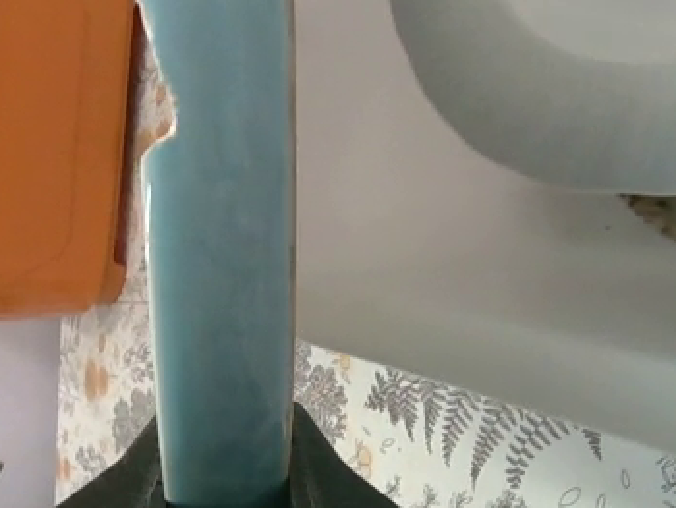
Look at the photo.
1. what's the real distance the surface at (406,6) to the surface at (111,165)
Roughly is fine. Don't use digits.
Fifty-one centimetres
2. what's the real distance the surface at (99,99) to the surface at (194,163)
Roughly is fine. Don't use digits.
Sixty-two centimetres
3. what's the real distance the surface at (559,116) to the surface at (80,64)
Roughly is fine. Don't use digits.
Fifty-five centimetres
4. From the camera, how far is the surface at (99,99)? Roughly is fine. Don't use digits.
Sixty-six centimetres
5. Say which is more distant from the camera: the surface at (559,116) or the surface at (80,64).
The surface at (80,64)
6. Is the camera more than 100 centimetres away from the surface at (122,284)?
No
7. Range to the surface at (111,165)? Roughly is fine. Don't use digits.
Sixty-seven centimetres
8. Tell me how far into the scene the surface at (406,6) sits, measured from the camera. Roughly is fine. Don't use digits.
Twenty-two centimetres
